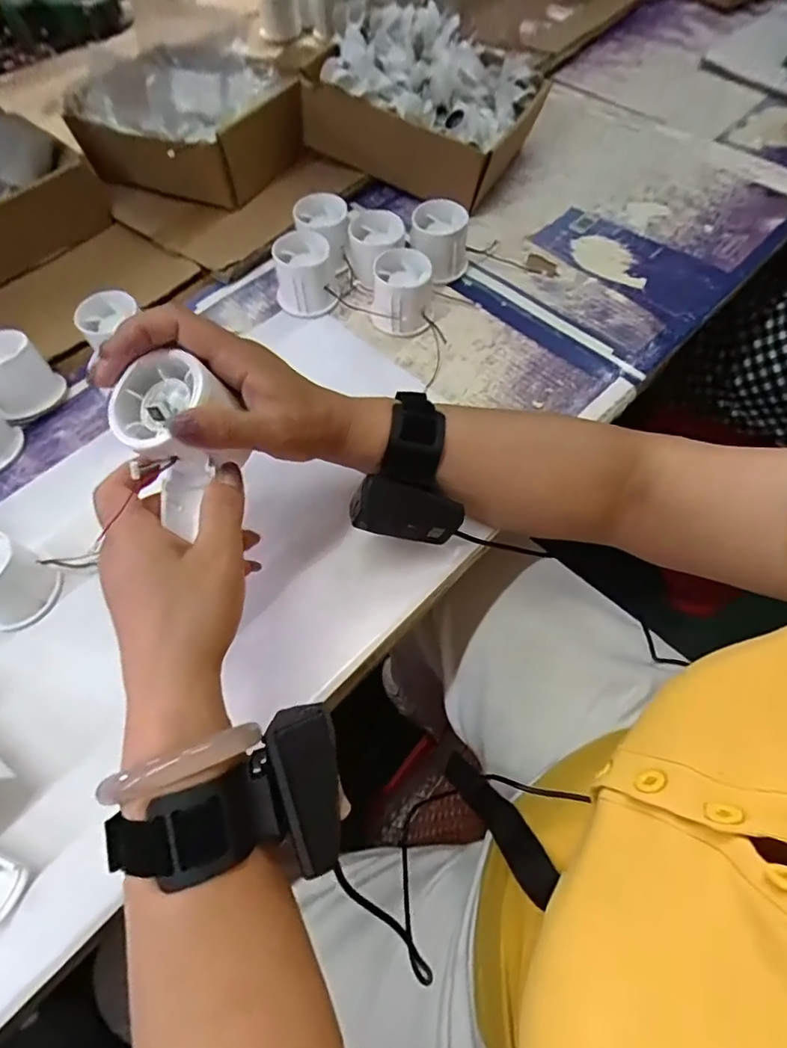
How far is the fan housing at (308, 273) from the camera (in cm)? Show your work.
Opposite edges: (305, 229), (305, 318)
Physical size ≈ 8.2 cm
Size in pixels = 318 − 229 = 89 px
Focal length ≈ 520 px
Distance = focal length × physical size / size in pixels = 520 × 8.2 / 89 = 47.9 cm
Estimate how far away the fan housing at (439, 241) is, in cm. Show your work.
Opposite edges: (439, 198), (439, 284)
Physical size ≈ 8.2 cm
Size in pixels = 284 − 198 = 86 px
Distance = focal length × physical size / size in pixels = 520 × 8.2 / 86 = 49.6 cm
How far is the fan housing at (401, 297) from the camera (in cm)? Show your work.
Opposite edges: (401, 247), (401, 337)
Physical size ≈ 8.0 cm
Size in pixels = 337 − 247 = 90 px
Distance = focal length × physical size / size in pixels = 520 × 8.0 / 90 = 46.2 cm
